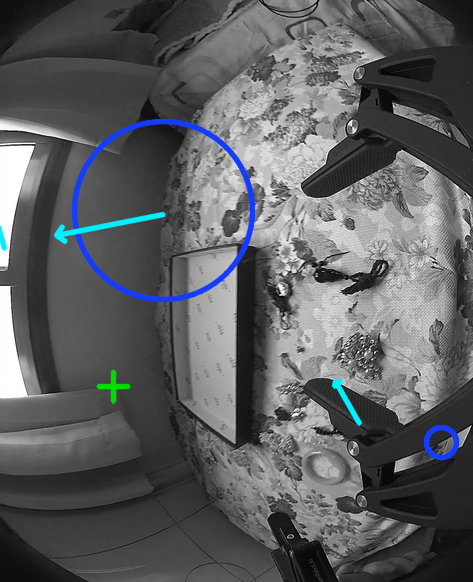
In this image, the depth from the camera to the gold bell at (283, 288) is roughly 27.3cm.
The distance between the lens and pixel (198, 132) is 43.7cm.
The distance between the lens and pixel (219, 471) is 40.6cm.
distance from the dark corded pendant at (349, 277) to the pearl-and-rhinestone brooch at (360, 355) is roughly 8.1cm
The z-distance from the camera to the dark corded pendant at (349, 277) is 21.3cm.
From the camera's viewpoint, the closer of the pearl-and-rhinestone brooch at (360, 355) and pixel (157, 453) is the pearl-and-rhinestone brooch at (360, 355).
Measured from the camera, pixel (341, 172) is 8.6cm away.
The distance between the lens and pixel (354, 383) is 20.7cm.
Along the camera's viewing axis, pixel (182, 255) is 40.8cm out.
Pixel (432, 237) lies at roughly 14.5cm from the camera.
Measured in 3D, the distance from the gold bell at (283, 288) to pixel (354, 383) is 14.2cm.
